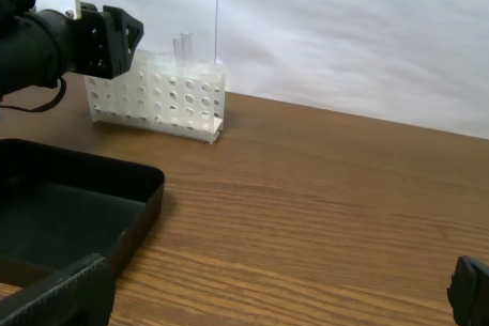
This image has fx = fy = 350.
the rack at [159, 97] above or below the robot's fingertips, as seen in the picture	Above.
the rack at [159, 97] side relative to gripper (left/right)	Left.
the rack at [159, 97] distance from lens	18.3 inches.
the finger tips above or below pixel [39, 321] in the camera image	Above.
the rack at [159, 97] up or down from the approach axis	Down.
